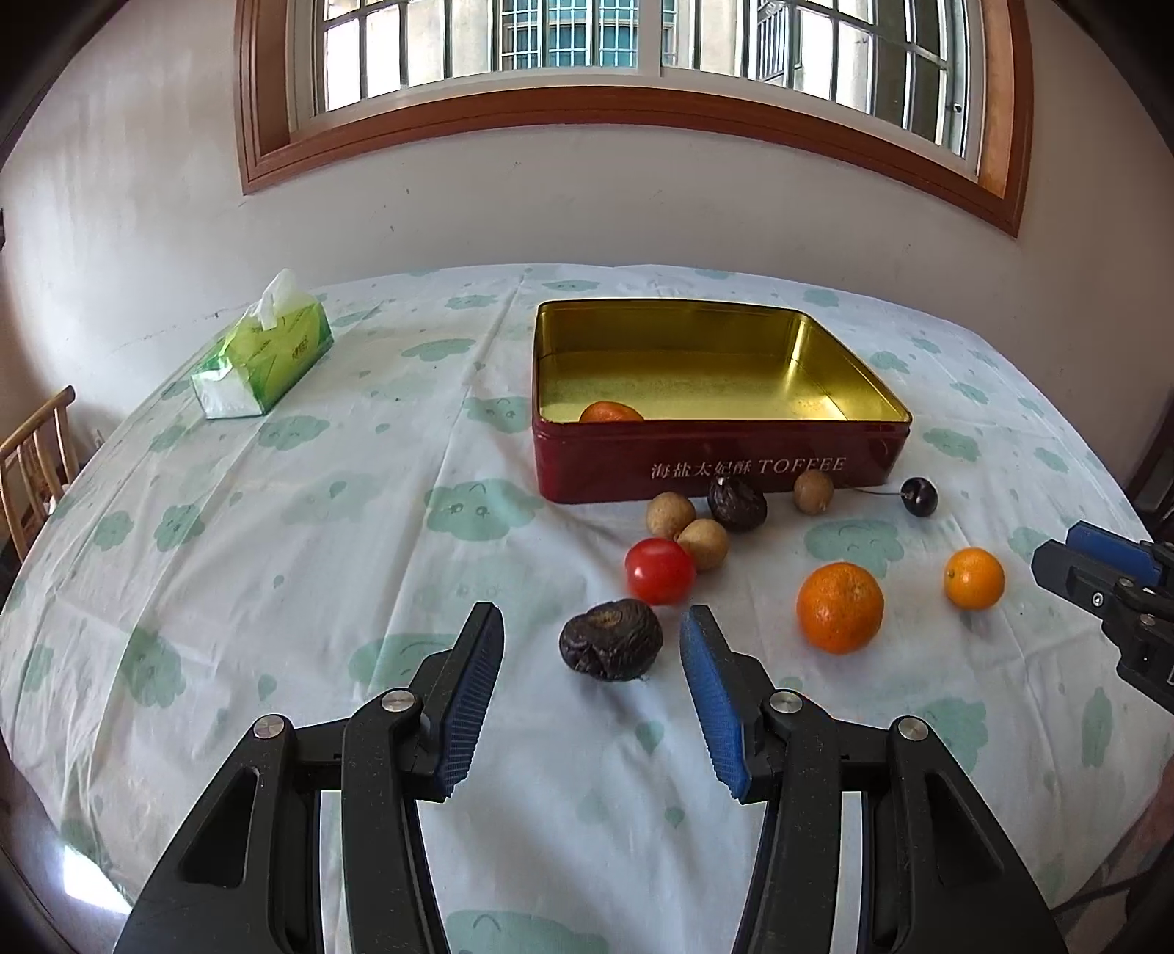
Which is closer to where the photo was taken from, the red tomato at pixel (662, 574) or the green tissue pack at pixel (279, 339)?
The red tomato, I think.
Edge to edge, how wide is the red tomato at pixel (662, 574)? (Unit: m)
Around 0.030 metres, I'd say.
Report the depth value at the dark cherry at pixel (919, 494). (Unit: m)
0.229 metres from the camera.
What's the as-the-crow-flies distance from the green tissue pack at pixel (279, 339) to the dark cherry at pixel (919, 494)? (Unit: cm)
Just about 52.1 centimetres.
